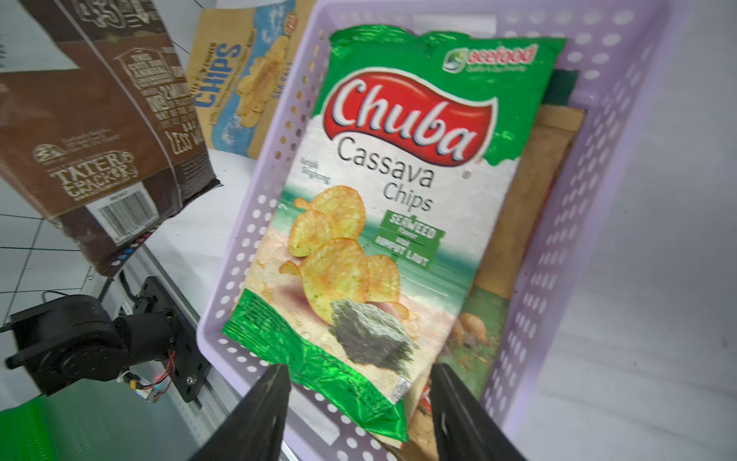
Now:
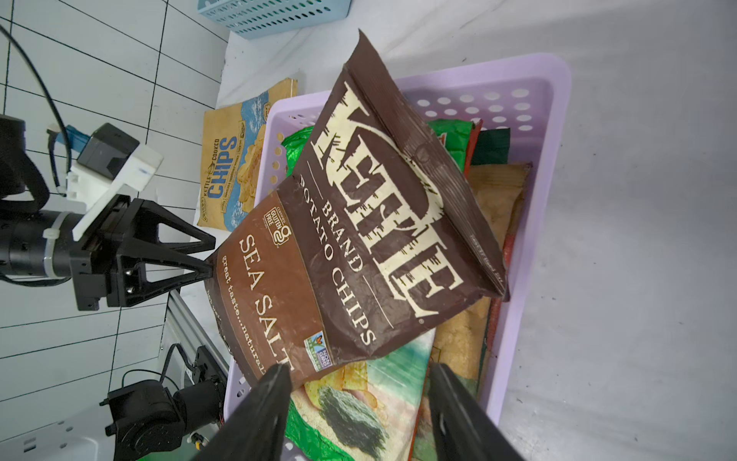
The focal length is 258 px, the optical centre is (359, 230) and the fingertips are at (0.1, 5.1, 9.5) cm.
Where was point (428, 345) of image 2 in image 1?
[477, 259]
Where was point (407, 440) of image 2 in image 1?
[440, 348]
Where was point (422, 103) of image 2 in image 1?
[510, 19]
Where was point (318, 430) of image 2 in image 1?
[322, 348]
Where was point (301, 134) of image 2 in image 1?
[352, 33]
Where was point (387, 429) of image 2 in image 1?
[417, 340]
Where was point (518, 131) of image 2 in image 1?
[583, 78]
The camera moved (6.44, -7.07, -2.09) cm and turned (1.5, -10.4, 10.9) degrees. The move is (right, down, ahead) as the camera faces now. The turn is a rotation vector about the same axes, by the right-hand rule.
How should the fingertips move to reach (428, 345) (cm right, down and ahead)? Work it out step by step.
In image 1: (477, 259)
Lens distortion: small
Without the rotation = (477, 259) rotated by (-1.5, 10.4, -10.9) degrees = (544, 239)
Disparity in x = 544 - 428 = 116 px
Pixels from centre = 544 - 359 = 185 px
Depth = (focal length * move right - pixels from centre * move ahead) / disparity = (258 * 6.44 - 185 * (-2.09)) / 116 = (1661.52 - (-386.65)) / 116 = 2048.17 / 116 = 17.7 cm
Right of the camera ~ 4.8 cm
Down from the camera ~ 7.4 cm
Offset = (right, down, depth) - fingertips = (4.8, 7.4, 17.7) - (0.1, 5.1, 9.5) = (4.7, 2.3, 8.2) cm
If I closed now, would that point be between the fingertips? no
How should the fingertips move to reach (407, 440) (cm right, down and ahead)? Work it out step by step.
In image 1: (440, 348)
Lens distortion: small
Without the rotation = (440, 348) rotated by (-1.5, 10.4, -10.9) degrees = (521, 343)
Disparity in x = 521 - 407 = 114 px
Pixels from centre = 521 - 359 = 162 px
Depth = (focal length * move right - pixels from centre * move ahead) / disparity = (258 * 6.44 - 162 * (-2.09)) / 114 = (1661.52 - (-338.58)) / 114 = 2000.1 / 114 = 17.5 cm
Right of the camera ~ 3.3 cm
Down from the camera ~ 13.3 cm
Offset = (right, down, depth) - fingertips = (3.3, 13.3, 17.5) - (0.1, 5.1, 9.5) = (3.2, 8.2, 8.0) cm
If I closed now, would that point be between the fingertips? no
